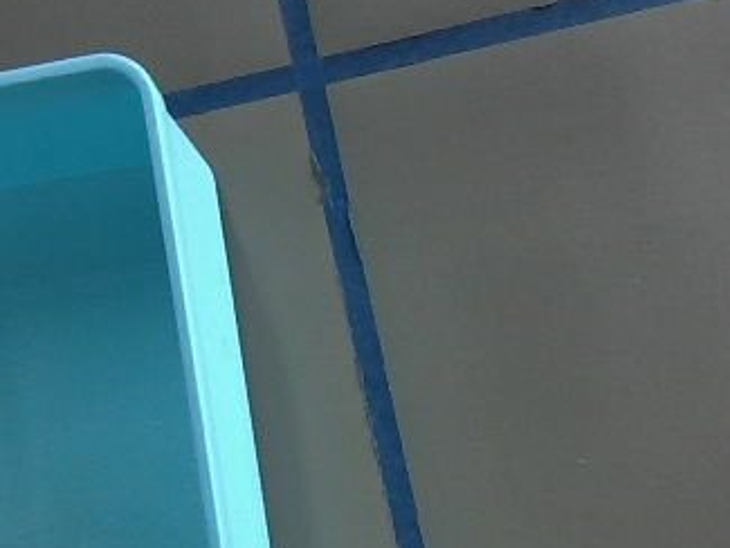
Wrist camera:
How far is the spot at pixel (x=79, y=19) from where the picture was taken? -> 39.7 cm.
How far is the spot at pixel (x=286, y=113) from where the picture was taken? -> 38.8 cm.
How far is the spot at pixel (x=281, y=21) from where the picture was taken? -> 39.0 cm.
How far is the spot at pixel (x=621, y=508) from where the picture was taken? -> 36.9 cm.
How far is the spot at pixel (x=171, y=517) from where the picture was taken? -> 38.1 cm.
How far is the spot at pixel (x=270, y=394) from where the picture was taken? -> 38.3 cm.
